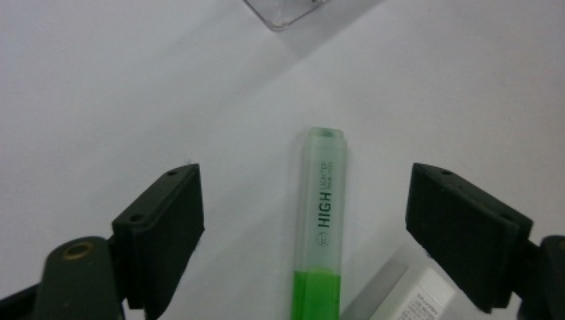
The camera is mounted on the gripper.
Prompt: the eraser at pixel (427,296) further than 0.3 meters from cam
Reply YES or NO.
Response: NO

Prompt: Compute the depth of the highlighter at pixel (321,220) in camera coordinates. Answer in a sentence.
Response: The highlighter at pixel (321,220) sits 0.154 meters from the camera.

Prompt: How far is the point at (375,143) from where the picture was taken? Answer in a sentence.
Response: In this image, the depth of the point at (375,143) is roughly 0.184 meters.

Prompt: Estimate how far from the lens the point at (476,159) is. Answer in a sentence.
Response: The point at (476,159) sits 0.186 meters from the camera.

